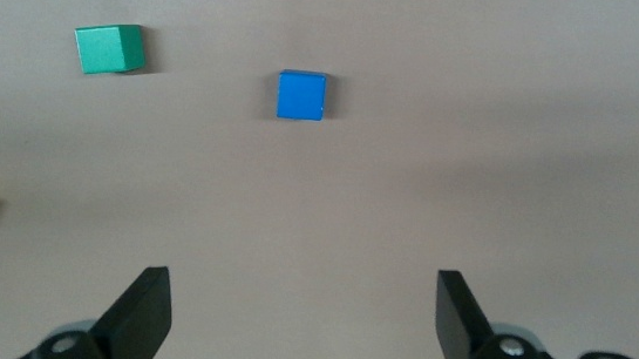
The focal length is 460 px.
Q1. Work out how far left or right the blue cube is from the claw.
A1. 24 mm to the left

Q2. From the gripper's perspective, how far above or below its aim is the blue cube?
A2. 47 mm up

